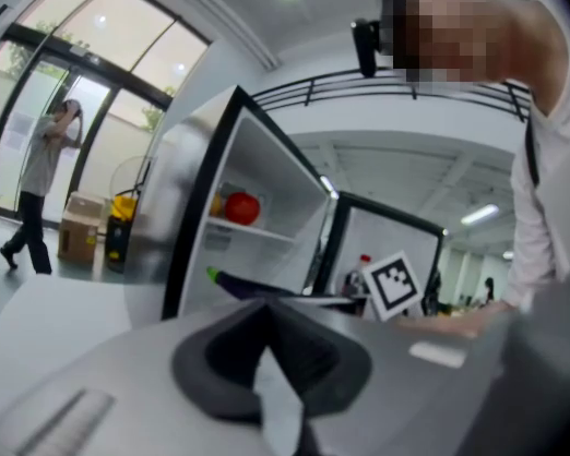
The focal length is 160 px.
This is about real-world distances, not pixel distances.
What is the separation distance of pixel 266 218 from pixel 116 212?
2.429 metres

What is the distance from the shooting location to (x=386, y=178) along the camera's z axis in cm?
283.3

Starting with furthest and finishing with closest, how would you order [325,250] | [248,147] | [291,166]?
[325,250] > [291,166] > [248,147]

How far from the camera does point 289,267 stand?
503 millimetres

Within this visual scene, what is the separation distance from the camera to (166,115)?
6.101 ft

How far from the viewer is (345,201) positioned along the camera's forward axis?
1.516 ft

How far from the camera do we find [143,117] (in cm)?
175.0

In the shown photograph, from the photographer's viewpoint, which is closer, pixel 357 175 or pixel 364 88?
pixel 364 88

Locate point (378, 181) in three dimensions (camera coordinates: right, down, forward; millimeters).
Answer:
(1884, -902, 3050)

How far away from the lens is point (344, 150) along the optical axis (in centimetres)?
244.0

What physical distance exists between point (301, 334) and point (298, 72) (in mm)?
3911

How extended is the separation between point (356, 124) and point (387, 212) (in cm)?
166.7

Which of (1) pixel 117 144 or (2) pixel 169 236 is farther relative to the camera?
(1) pixel 117 144

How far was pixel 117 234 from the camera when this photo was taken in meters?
1.539

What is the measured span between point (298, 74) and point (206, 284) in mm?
3744

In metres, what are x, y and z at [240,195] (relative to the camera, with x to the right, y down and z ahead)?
(-0.093, -0.068, 0.334)

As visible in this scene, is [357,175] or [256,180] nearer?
[256,180]

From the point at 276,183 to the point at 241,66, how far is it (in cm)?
404.6

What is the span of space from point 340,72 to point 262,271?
3.058m

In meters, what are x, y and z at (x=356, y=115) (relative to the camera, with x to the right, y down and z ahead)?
(0.870, -1.300, 1.631)

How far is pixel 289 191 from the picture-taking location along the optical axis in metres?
0.503

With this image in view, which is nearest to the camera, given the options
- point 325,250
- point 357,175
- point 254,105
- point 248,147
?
point 254,105

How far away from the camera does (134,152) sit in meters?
1.823
